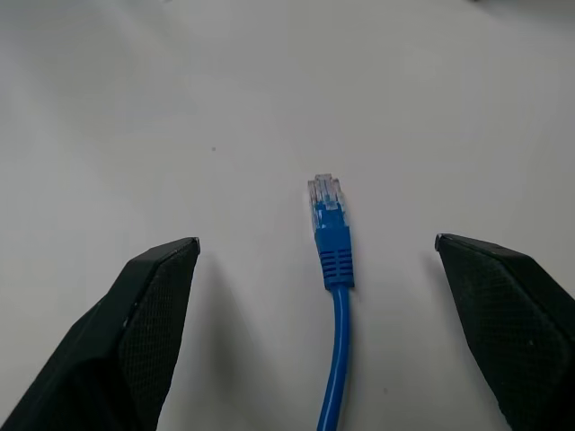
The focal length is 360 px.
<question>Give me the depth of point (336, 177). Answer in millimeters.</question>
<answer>138 mm</answer>
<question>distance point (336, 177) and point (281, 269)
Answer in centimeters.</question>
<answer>4.3 cm</answer>
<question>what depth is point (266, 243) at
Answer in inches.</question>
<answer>4.9 in</answer>
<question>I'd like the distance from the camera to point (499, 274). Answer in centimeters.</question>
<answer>7.2 cm</answer>
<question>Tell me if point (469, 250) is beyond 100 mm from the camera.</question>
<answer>No</answer>
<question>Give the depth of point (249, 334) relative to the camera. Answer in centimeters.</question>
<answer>10.8 cm</answer>
